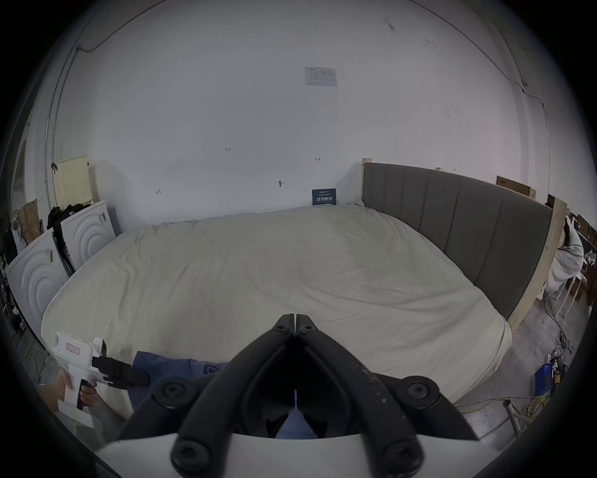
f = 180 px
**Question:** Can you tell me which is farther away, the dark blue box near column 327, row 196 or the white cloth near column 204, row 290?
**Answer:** dark blue box

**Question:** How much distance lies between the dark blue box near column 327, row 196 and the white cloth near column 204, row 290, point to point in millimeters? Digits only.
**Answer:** 1033

